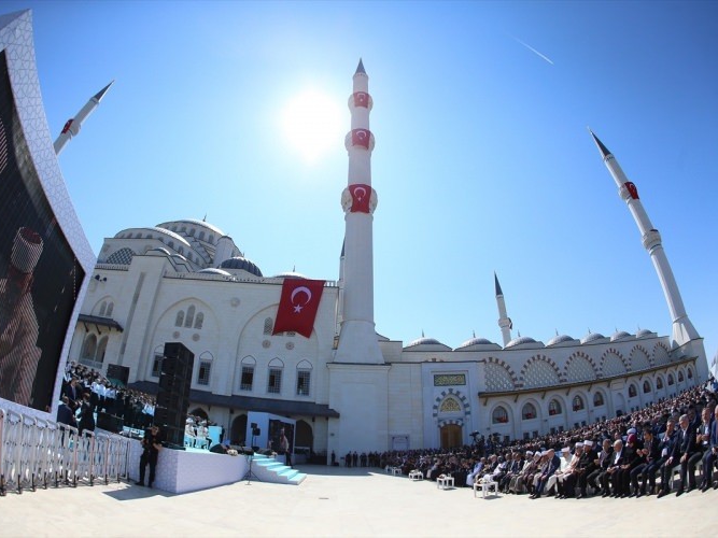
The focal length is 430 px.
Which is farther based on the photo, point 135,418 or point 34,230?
point 135,418

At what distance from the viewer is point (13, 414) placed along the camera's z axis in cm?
491

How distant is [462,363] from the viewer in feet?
86.7

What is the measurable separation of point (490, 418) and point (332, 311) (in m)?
11.8

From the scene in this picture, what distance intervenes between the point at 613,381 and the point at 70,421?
1311 inches

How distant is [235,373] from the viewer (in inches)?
1029

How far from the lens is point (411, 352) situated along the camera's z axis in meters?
30.7

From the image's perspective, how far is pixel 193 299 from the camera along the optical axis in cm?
2786

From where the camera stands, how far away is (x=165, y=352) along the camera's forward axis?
27.0 ft

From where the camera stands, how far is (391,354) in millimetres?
29333

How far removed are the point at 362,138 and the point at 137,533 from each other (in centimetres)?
2871

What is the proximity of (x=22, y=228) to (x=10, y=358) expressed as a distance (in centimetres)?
217

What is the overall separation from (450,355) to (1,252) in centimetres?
2784

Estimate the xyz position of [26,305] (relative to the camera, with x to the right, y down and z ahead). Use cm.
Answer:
(-576, 63, 738)

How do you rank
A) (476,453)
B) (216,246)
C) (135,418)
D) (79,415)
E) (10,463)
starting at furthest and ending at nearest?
(216,246) > (476,453) > (135,418) > (79,415) > (10,463)

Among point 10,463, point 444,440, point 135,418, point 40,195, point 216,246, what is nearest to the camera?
point 10,463

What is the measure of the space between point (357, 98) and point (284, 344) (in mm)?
18469

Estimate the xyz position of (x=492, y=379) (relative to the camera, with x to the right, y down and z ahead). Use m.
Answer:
(9.06, 7.51, 29.24)

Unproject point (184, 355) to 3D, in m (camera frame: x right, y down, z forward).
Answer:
(-3.51, 1.74, 8.59)

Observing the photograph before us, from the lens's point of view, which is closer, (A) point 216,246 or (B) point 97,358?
(B) point 97,358

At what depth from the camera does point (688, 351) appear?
34.0 meters

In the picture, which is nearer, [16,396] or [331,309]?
[16,396]

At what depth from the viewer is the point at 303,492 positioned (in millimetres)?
10019
